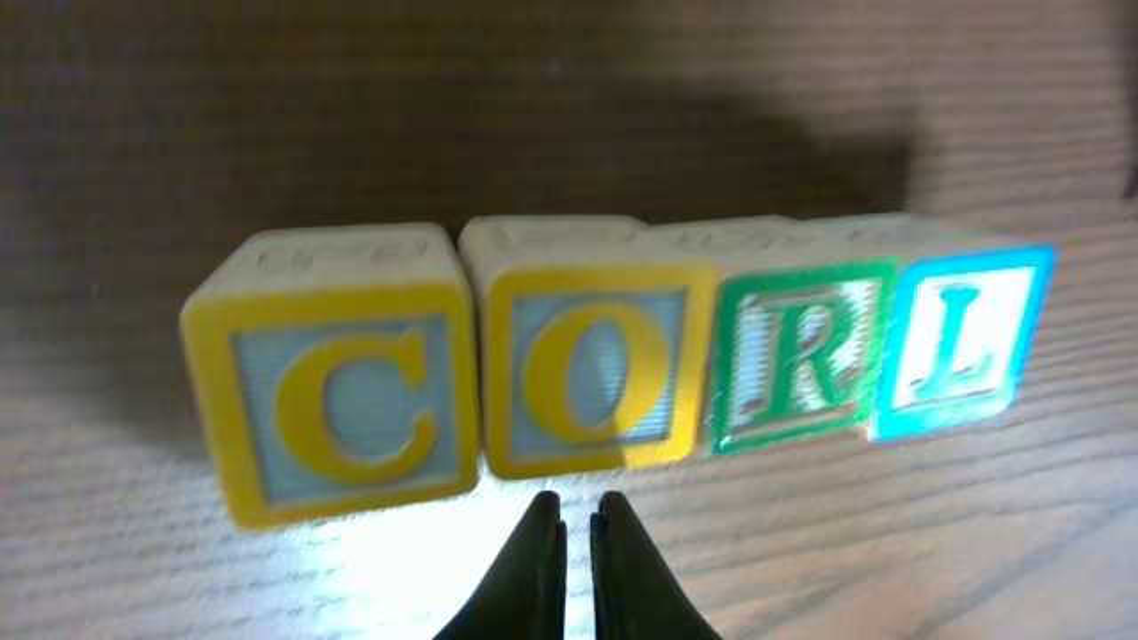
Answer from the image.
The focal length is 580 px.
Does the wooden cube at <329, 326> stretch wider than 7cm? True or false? False.
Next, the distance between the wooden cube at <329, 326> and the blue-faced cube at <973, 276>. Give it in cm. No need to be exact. 9cm.
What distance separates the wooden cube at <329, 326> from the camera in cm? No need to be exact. 6cm.
